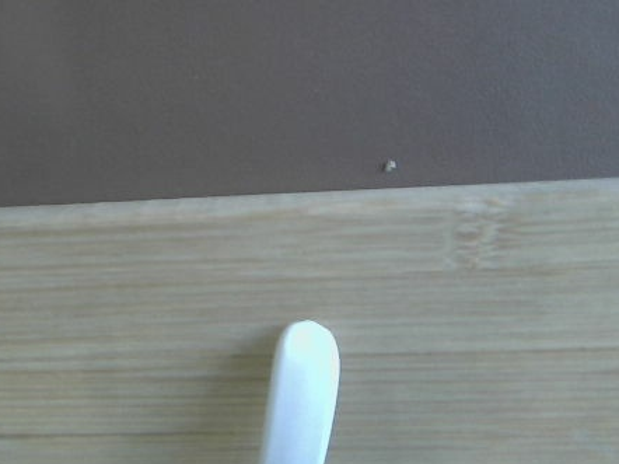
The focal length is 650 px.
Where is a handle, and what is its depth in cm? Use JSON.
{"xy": [305, 359], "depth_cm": 16.5}
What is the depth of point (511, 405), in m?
0.173
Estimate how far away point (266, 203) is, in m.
0.175
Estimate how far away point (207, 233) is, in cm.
17.4
